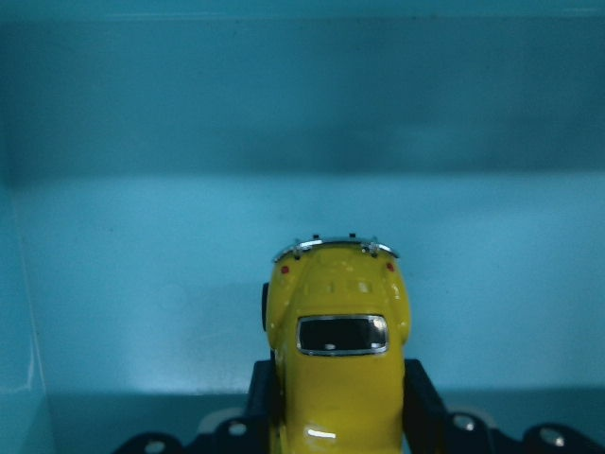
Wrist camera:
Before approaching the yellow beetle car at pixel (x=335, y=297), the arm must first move 3 mm left and 41 mm up.
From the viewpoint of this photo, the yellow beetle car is 128 mm away.
